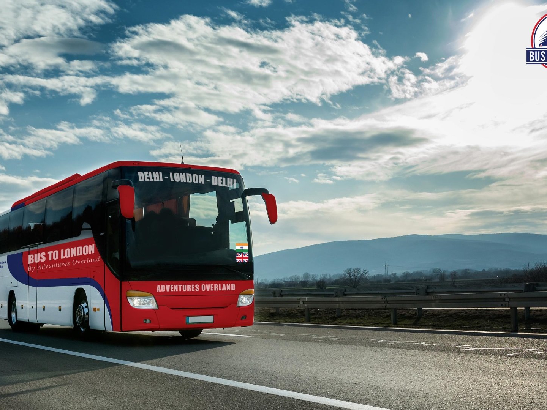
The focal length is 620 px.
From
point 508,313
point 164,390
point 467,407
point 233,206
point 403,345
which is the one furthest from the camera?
point 508,313

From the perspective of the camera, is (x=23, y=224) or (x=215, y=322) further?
(x=23, y=224)

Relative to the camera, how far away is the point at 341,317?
2075cm

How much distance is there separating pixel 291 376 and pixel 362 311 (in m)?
14.0

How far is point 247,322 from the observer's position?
12778 millimetres

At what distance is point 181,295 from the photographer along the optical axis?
11.9 meters

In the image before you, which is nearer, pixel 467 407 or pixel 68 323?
pixel 467 407

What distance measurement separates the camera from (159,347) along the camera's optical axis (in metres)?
11.8

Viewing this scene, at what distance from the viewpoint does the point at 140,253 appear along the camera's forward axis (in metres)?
11.7

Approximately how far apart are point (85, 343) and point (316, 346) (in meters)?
5.10

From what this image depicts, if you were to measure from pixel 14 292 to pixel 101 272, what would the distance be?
750cm

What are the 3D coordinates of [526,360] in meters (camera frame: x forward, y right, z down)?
(8.53, 3.42, 2.10)

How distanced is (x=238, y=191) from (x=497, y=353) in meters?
6.14

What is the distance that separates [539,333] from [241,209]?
6.79 metres

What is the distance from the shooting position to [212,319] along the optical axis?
1214cm

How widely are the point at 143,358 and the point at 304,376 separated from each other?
3.38 m

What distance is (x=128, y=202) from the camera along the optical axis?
1100 centimetres

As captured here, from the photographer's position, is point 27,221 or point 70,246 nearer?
point 70,246

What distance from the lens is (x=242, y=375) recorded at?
7549 millimetres

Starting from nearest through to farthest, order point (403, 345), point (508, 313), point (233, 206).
point (403, 345) < point (233, 206) < point (508, 313)

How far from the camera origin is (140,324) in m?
11.5

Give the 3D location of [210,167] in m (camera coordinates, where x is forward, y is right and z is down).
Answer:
(13.23, -1.36, -0.80)

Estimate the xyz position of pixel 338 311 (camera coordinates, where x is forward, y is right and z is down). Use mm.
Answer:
(20620, 2154, 3526)
